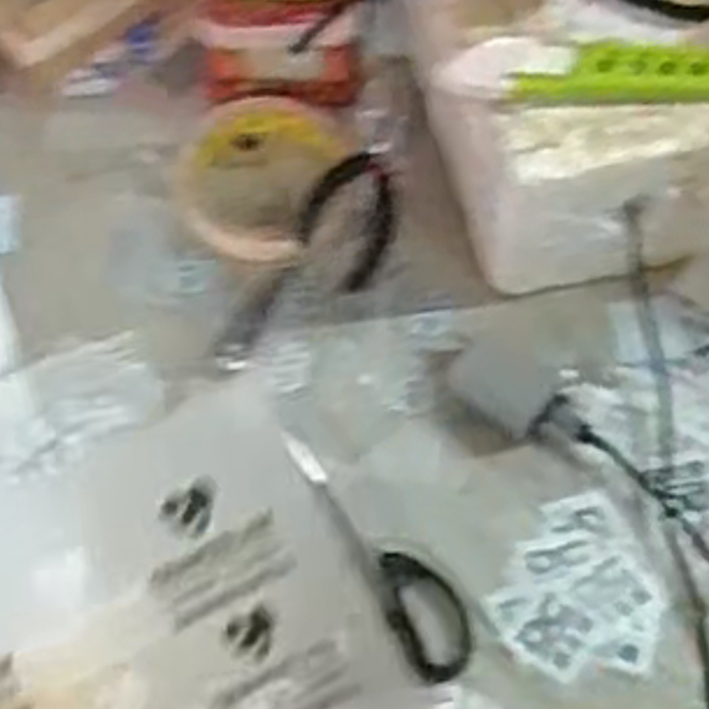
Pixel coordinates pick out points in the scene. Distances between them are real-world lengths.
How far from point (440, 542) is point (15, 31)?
36.8 centimetres

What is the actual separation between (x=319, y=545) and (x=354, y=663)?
0.05 meters

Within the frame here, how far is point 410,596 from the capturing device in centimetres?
69.3

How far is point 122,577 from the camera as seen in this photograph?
2.033 ft

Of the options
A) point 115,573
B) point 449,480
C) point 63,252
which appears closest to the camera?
point 115,573

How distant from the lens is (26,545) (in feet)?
2.06

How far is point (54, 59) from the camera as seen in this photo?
822 mm

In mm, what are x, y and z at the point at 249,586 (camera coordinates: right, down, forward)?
(-43, 95, 607)

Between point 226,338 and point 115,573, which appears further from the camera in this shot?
point 226,338

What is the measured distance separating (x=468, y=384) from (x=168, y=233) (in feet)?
0.63

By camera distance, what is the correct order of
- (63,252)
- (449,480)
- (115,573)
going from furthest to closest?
(63,252) > (449,480) > (115,573)

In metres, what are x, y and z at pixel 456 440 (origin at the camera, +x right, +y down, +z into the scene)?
(0.050, 0.042, 0.727)

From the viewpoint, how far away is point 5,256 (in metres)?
0.79

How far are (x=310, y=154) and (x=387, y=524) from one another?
9.26 inches

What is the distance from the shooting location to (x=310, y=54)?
80.3 centimetres

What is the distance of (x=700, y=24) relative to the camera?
709mm

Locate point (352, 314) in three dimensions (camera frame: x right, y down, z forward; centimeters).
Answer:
(-0.1, -2.0, 75.7)

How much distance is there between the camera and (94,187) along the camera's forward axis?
0.81 m

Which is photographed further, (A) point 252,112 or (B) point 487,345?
(A) point 252,112

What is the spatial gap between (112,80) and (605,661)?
0.43 metres

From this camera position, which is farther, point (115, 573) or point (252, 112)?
point (252, 112)

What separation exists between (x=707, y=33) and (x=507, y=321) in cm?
16.8

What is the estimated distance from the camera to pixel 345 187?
0.78m
